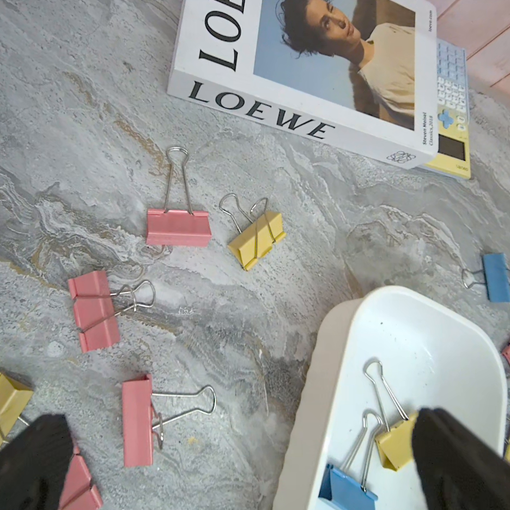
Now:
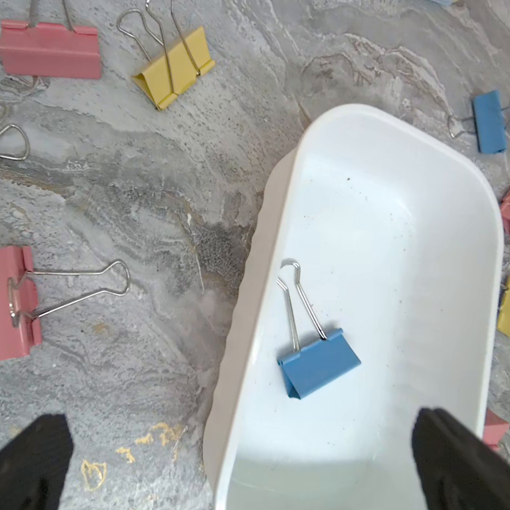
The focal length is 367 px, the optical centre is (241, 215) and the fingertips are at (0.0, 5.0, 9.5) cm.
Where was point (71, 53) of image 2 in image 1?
[193, 235]
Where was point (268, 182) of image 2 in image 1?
[321, 327]
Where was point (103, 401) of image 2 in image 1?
[190, 501]
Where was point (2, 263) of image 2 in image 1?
[142, 392]
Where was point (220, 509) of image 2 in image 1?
out of view
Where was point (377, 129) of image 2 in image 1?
[408, 301]
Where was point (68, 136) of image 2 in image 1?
[181, 289]
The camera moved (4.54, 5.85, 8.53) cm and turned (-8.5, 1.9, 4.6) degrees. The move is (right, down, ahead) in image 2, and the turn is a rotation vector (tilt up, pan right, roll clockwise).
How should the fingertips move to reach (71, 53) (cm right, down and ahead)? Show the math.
In image 1: (193, 235)
Lens distortion: small, but non-square pixels can throw off triangulation
Estimated depth: about 20.1 cm
Right of the camera: about -9.3 cm
Down from the camera: about -8.3 cm
Offset = (right, down, depth) - fingertips = (-9.3, -8.3, 20.1) - (0.0, 5.0, 9.5) = (-9.3, -13.3, 10.6) cm
Is that point where the fingertips would close? no
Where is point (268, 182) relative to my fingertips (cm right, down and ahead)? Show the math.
In image 1: (321, 327)
Lens distortion: small, but non-square pixels can throw off triangulation
Estimated depth: about 24.0 cm
Right of the camera: about 1.8 cm
Down from the camera: about -2.0 cm
Offset = (right, down, depth) - fingertips = (1.8, -2.0, 24.0) - (0.0, 5.0, 9.5) = (1.8, -7.0, 14.5) cm
Is that point where the fingertips would close? no
